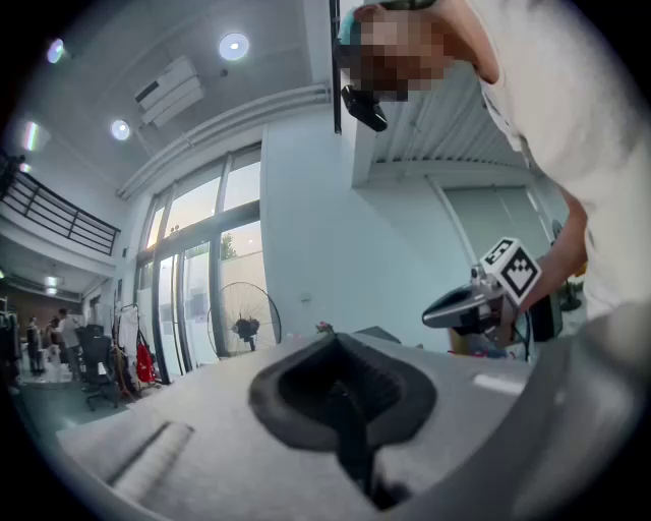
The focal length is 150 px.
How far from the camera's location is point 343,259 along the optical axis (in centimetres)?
151.9

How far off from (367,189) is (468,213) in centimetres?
149.8

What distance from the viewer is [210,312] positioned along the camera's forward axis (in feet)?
5.552

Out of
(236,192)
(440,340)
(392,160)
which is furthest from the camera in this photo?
(236,192)

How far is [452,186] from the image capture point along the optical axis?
5.917 feet

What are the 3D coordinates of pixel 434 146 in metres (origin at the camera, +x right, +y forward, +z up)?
(1.351, 1.482, 1.442)

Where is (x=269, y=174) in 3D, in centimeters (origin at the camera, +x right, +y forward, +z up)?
(-84.0, 190.1, 116.1)

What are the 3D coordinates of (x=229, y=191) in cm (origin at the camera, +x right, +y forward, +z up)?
(-175.6, 229.5, 116.2)

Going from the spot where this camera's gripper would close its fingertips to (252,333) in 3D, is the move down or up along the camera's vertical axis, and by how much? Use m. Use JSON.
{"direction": "down", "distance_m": 0.595}

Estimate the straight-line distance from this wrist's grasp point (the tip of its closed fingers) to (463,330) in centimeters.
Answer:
22.5

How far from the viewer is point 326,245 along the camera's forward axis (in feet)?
5.147

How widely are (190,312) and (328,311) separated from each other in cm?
204.7

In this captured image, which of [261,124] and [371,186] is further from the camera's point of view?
[261,124]

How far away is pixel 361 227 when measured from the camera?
5.246ft

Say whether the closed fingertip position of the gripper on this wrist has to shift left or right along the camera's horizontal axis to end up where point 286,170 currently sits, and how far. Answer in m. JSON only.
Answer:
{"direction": "left", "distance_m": 0.599}

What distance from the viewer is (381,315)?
1.358 m

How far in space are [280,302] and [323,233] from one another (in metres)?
0.836

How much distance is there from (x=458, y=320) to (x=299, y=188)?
195.2 centimetres

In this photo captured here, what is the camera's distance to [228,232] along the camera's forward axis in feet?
6.818

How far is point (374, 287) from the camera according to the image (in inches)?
56.38

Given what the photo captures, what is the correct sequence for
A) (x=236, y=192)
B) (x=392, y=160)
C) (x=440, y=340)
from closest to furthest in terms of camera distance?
(x=440, y=340), (x=392, y=160), (x=236, y=192)

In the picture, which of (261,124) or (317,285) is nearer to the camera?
(317,285)

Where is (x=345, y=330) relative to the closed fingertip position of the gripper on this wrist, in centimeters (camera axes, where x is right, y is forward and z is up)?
(13.8, 123.5, -61.8)

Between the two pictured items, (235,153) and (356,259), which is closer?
(356,259)

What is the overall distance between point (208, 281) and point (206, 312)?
44.3 centimetres

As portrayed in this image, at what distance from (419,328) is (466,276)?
821 mm

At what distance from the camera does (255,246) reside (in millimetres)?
1961
